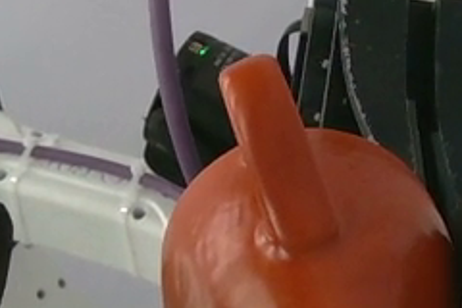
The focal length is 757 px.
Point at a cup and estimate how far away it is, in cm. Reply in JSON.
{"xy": [308, 297], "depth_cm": 11.7}
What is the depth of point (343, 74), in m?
0.235
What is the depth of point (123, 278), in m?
0.918
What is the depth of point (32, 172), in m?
0.412
